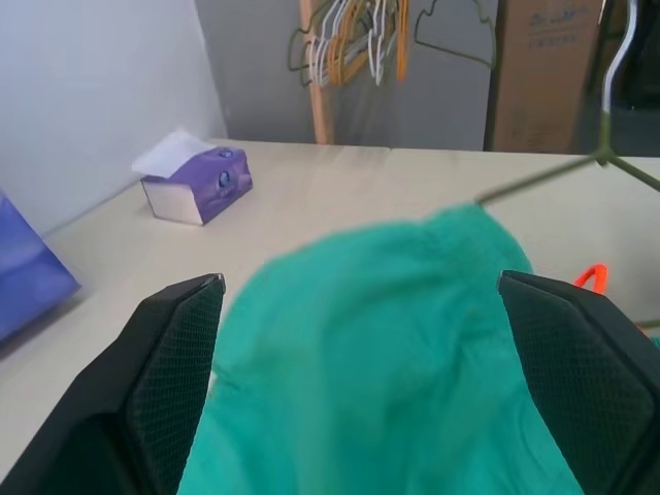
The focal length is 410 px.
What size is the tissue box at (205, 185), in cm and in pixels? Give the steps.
Physical span ≈ 15.0 cm
Edges: (152, 209), (247, 168)
Apparent span = √((247 − 152)² + (209 − 168)²) = 103 px
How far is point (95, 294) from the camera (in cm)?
43.8
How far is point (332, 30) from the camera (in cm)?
58.2
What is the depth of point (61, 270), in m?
0.405
